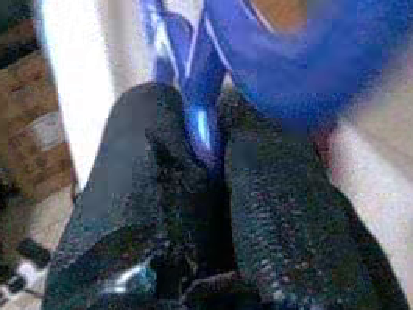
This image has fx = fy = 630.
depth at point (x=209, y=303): 0.065 m.
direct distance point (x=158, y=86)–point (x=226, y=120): 0.011 m.
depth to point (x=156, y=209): 0.066 m.
